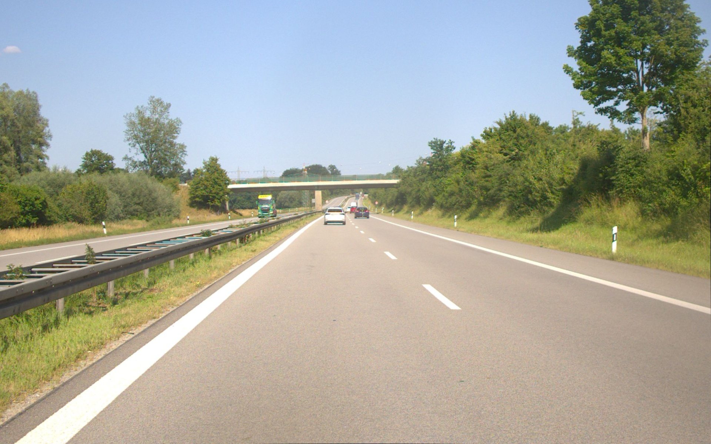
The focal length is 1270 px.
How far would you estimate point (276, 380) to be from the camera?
1104 centimetres

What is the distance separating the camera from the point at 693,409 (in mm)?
9519

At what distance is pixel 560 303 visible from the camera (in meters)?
19.5

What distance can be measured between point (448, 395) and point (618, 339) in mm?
4991

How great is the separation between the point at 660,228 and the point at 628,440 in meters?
40.7

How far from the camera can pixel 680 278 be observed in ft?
86.8

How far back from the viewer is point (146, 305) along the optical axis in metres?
18.2

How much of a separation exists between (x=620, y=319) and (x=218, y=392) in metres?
8.27

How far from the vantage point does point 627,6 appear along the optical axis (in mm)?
53424

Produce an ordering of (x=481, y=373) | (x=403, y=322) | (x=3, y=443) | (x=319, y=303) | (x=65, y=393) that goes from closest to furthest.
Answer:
(x=3, y=443)
(x=65, y=393)
(x=481, y=373)
(x=403, y=322)
(x=319, y=303)

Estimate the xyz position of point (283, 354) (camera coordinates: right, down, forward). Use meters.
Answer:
(-0.71, 1.38, 12.88)

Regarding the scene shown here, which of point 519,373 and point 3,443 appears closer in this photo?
point 3,443

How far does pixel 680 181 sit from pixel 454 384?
127 ft

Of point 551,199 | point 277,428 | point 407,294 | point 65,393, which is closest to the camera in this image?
point 277,428

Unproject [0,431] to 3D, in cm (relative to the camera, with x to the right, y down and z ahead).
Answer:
(-235, 142, 844)

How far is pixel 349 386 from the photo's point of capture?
10654 millimetres

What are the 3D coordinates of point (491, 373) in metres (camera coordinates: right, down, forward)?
(1.25, 1.41, 11.52)

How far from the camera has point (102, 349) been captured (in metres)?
13.1

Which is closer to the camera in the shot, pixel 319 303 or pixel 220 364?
pixel 220 364

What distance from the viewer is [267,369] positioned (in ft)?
38.4

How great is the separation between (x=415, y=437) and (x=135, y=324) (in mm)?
7913

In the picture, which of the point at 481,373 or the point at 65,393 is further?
the point at 481,373

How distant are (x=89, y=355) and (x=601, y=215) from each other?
48133 millimetres
